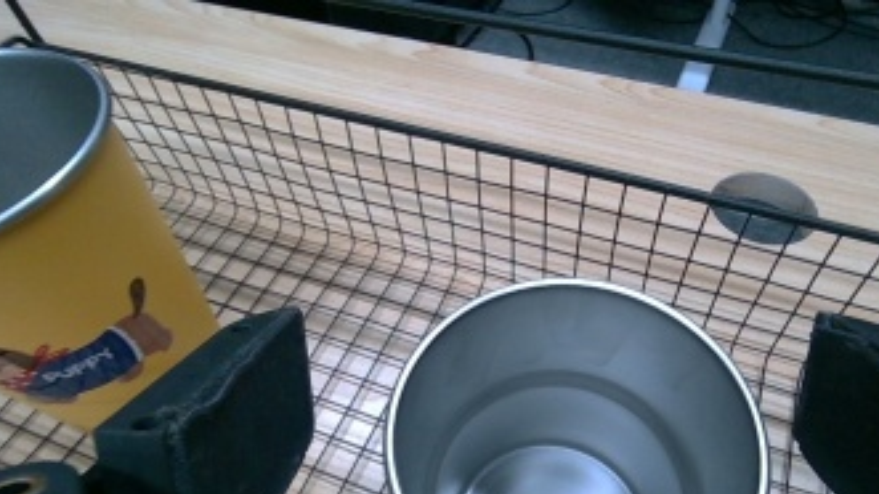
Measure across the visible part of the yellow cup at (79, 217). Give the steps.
True span ≈ 11.1 cm
Edge pixels: (79, 62), (79, 426)
Span in the image = 426 − 62 = 364 px
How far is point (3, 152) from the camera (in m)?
0.180
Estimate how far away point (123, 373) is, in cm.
17.3
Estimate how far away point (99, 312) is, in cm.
15.5
